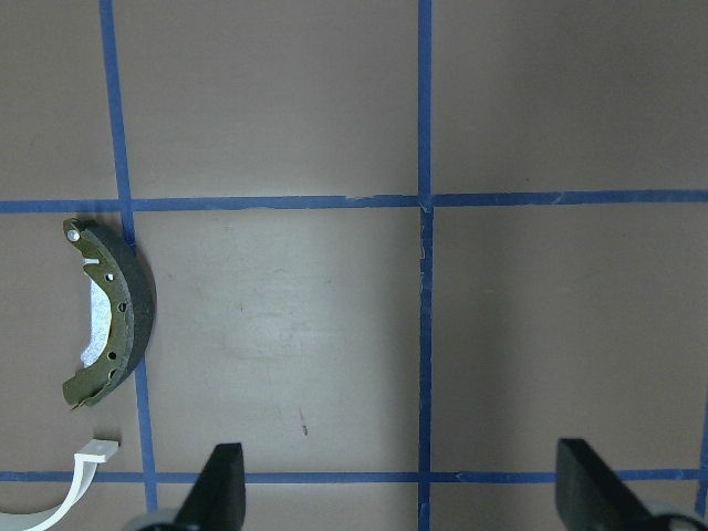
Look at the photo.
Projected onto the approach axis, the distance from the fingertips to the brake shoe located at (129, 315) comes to 0.236m.
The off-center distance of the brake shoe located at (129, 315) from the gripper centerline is 0.190m to the left.
